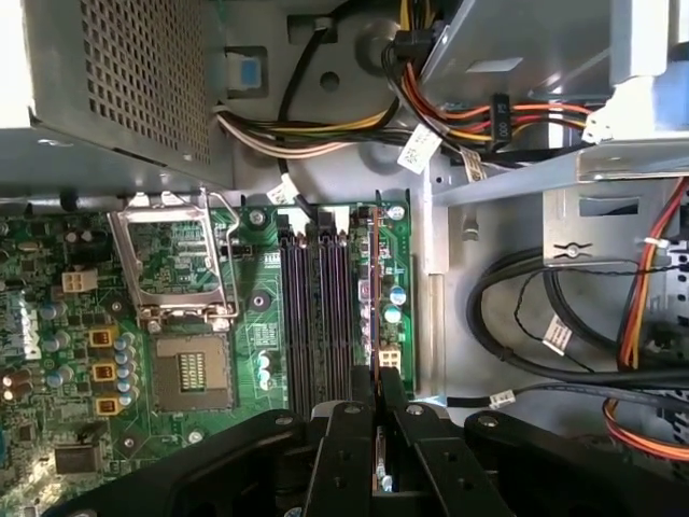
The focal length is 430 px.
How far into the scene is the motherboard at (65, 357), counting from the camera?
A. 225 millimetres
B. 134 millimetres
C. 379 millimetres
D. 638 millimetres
A
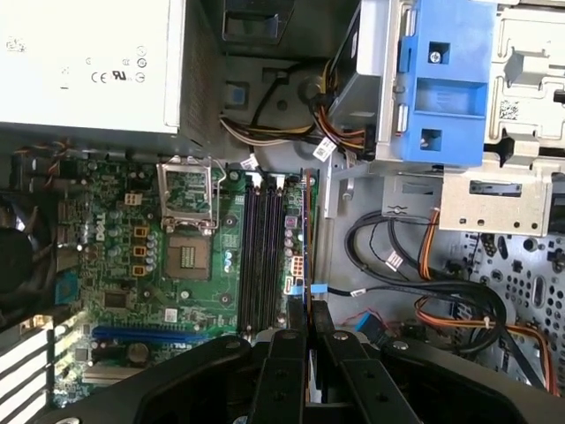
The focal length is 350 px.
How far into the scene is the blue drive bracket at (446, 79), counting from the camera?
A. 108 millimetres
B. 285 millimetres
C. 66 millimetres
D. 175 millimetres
D
